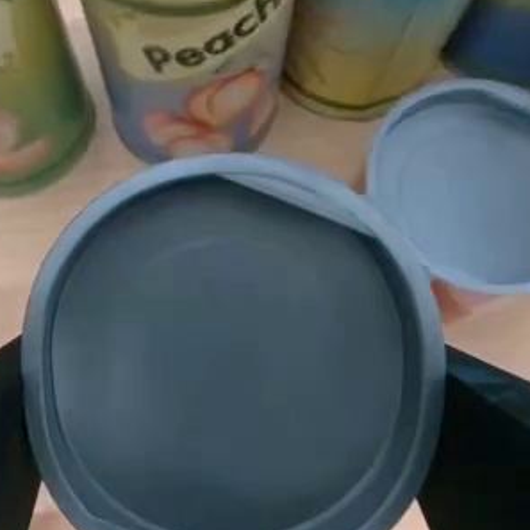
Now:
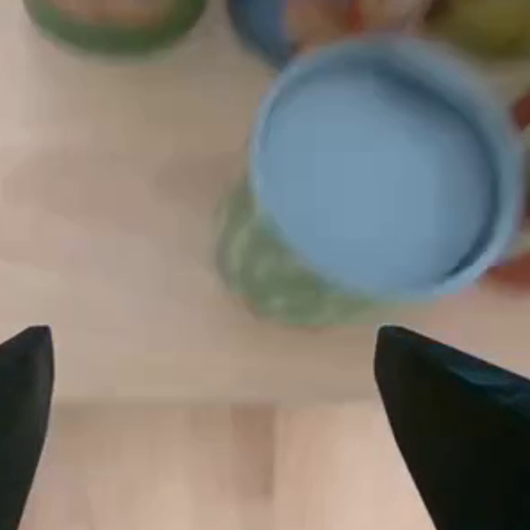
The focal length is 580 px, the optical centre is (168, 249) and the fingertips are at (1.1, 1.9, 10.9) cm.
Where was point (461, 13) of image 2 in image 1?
[309, 85]
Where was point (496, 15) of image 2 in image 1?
[336, 87]
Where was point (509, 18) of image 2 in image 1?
[348, 89]
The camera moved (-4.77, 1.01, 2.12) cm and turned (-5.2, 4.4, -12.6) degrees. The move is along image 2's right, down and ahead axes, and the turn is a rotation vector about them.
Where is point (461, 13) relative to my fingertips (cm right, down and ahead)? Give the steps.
Match in image 1: (309, 85)
Lens distortion: small
Corrected for the turn = (309, 85) rotated by (5.2, -4.4, 12.6) degrees = (304, 61)
Shift in x = 304 - 461 = -157 px
Pixels from centre = 304 - 168 = 136 px
Depth = (focal length * move right - pixels from centre * move ahead) / shift = (580 * (-4.77) - 136 * 2.12) / (-157) = (-2766.6 - 288.32) / (-157) = -3054.92 / (-157) = 19.5 cm
Right of the camera = (x - centre x) * depth / focal length = (461 - 168) * 19.5 / 580 = 9.9 cm
Down from the camera = (y - centre y) * depth / focal length = (13 - 249) * 19.5 / 580 = -7.9 cm
Offset = (right, down, depth) - fingertips = (9.9, -7.9, 19.5) - (1.1, 1.9, 10.9) = (8.8, -9.8, 8.6) cm
Between the fingers? no
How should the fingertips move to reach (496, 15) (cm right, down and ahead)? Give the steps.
Match in image 1: (336, 87)
Lens distortion: small
Corrected for the turn = (336, 87) rotated by (5.2, -4.4, 12.6) degrees = (330, 70)
Shift in x = 330 - 496 = -166 px
Pixels from centre = 330 - 168 = 162 px
Depth = (focal length * move right - pixels from centre * move ahead) / shift = (580 * (-4.77) - 162 * 2.12) / (-166) = (-2766.6 - 343.44) / (-166) = -3110.04 / (-166) = 18.7 cm
Right of the camera = (x - centre x) * depth / focal length = (496 - 168) * 18.7 / 580 = 10.6 cm
Down from the camera = (y - centre y) * depth / focal length = (15 - 249) * 18.7 / 580 = -7.5 cm
Offset = (right, down, depth) - fingertips = (10.6, -7.5, 18.7) - (1.1, 1.9, 10.9) = (9.5, -9.4, 7.8) cm
Between the fingers? no
